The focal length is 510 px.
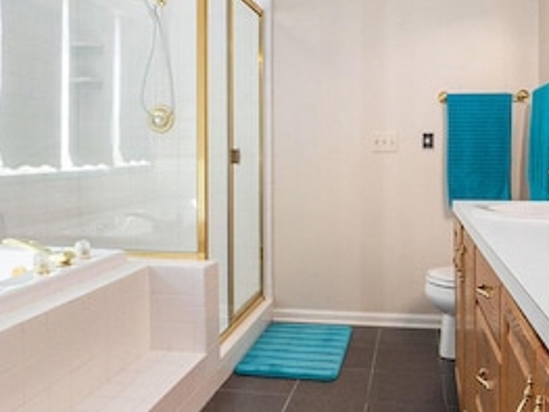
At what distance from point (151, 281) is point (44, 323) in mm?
591

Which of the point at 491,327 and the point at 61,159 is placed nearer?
the point at 491,327

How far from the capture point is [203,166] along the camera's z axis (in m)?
2.32

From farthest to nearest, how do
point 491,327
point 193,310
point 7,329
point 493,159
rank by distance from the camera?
point 493,159 > point 193,310 > point 7,329 > point 491,327

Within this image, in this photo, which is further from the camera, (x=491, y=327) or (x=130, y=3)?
(x=130, y=3)

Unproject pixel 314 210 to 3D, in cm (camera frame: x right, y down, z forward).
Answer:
(25, 1, 301)

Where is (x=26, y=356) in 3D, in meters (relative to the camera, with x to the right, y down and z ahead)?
(-0.69, 0.41, 1.61)

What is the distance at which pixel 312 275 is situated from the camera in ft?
10.1

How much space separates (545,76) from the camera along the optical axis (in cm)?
249

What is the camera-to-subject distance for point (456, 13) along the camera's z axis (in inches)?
105

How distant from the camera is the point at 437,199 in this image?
9.32 ft

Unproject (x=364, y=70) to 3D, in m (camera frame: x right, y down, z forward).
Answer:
(0.53, -0.79, 2.82)

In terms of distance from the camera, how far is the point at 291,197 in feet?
9.97

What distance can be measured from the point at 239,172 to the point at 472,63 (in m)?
1.43

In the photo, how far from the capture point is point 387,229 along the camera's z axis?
292cm

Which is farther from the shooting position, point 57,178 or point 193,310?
point 57,178

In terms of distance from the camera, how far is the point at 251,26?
110 inches

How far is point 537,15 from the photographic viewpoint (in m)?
2.56

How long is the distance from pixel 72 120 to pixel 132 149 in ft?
1.24

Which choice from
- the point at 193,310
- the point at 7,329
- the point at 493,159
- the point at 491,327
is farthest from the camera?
the point at 493,159

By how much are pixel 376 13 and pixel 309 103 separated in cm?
65

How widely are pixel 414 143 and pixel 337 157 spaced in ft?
1.49

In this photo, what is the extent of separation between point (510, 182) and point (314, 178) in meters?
1.11
